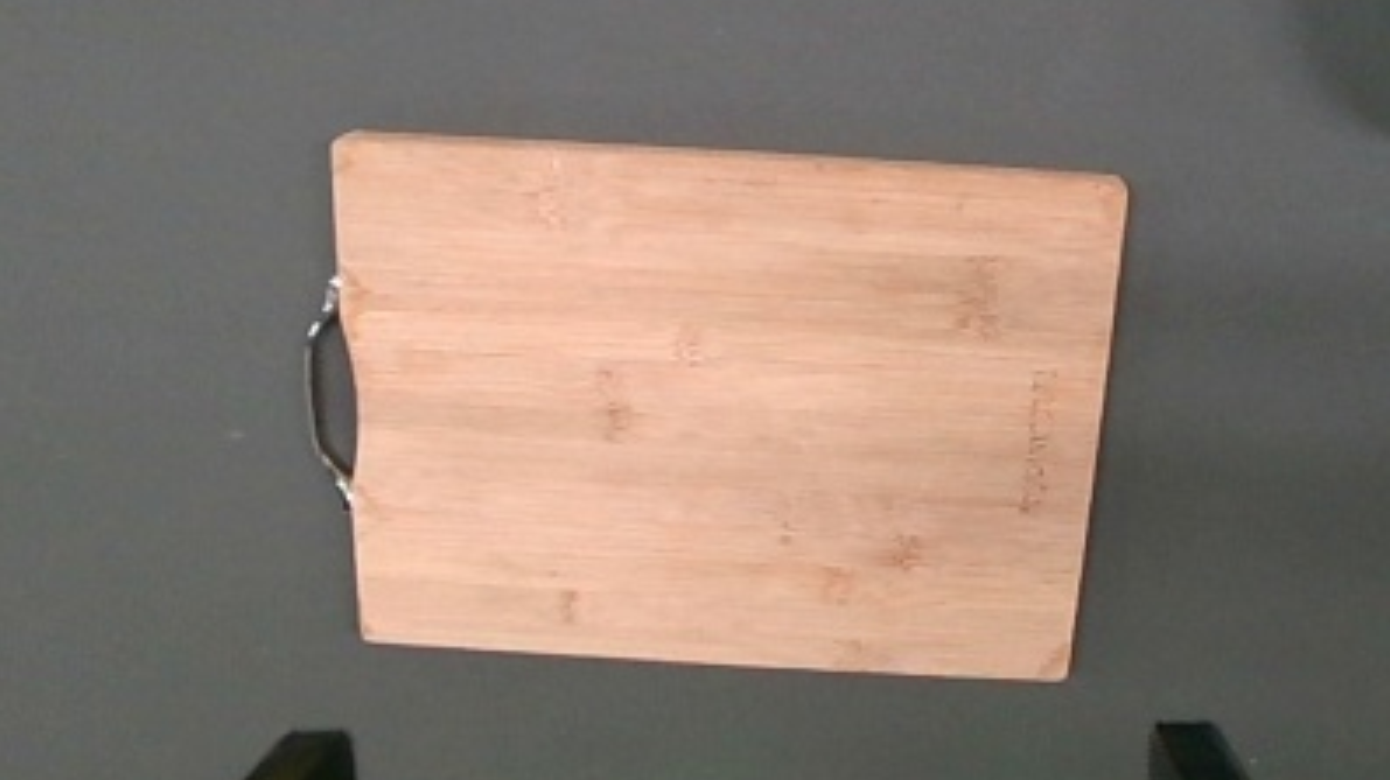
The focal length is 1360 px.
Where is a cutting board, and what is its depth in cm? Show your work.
Position in the image: (733, 442)
Opposite edges: (355, 387), (1100, 429)
Size in pixels = √((1100 - 355)² + (429 - 387)²) = 746 px
Real size ≈ 32.8 cm
Distance from the camera = focal length × real size / size in pixels = 1360 × 32.8 / 746 = 59.8 cm
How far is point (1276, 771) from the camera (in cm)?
66.1
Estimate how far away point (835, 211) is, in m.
0.568
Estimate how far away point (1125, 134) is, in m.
0.570
